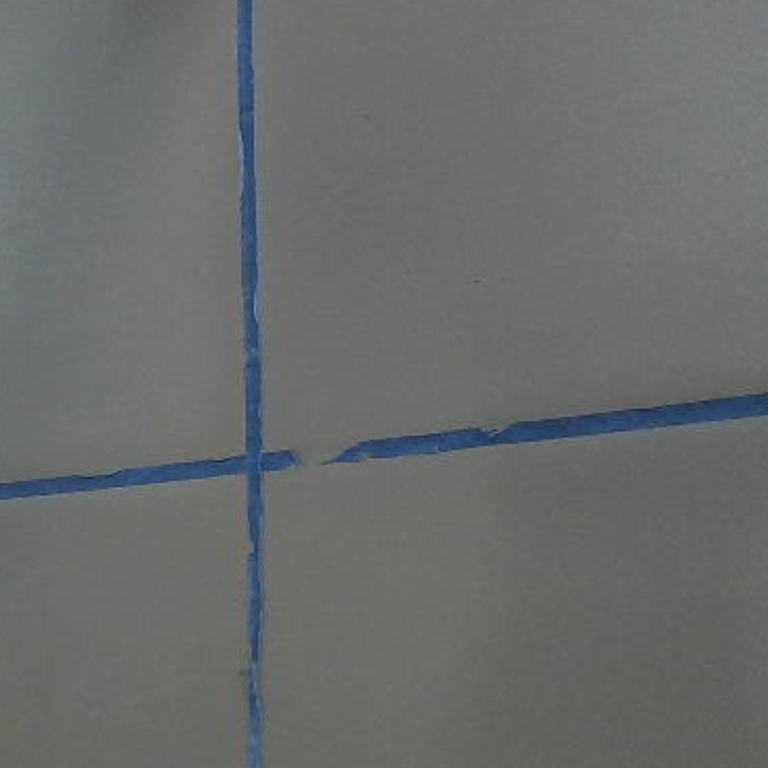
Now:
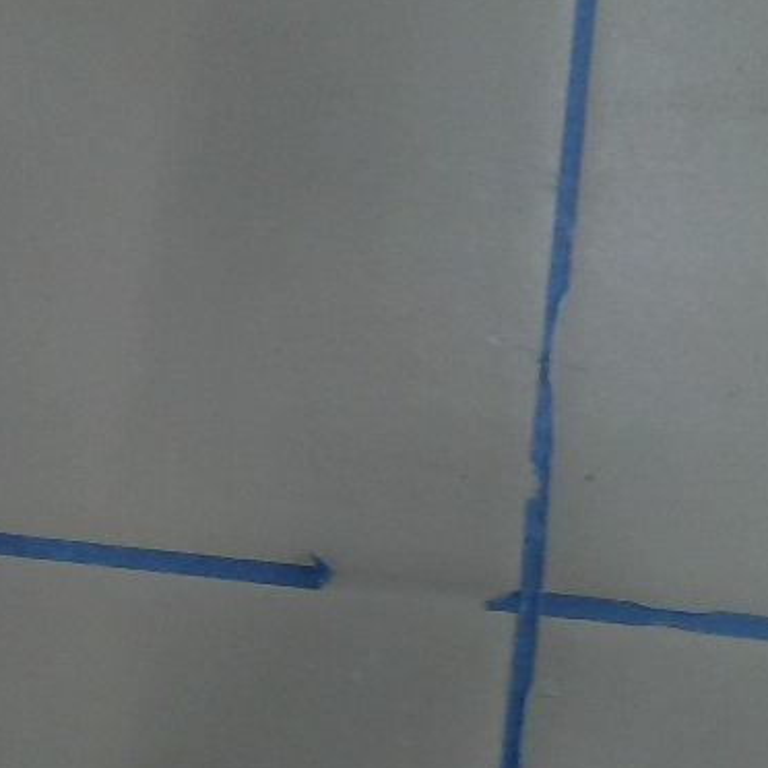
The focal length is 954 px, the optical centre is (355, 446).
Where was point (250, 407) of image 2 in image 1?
[764, 241]
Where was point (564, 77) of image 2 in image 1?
out of view
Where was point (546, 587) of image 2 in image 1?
out of view
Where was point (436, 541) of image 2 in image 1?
out of view
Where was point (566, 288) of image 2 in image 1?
out of view
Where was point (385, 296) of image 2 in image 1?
out of view
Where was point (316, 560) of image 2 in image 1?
out of view
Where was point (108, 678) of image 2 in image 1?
[690, 531]
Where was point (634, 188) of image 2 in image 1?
out of view
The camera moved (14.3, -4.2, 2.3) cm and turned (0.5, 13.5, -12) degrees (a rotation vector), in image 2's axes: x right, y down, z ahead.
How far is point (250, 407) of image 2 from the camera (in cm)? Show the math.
In image 1: (764, 241)
Lens distortion: small
Without the rotation = (764, 241) rotated by (-0.5, -13.5, 12) degrees = (549, 325)
Disparity in x = 549 - 250 = 299 px
Pixels from centre = 549 - 355 = 194 px
Depth = (focal length × move right - pixels from centre × move ahead) / disparity = (954 × 14.3 - 194 × 2.3) / 299 = (13642.2 - 446.2) / 299 = 13196 / 299 = 44.1 cm
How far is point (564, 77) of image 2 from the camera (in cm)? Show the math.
In image 1: out of view, so can't triangulate
Depth by eye ≈ 46.9 cm
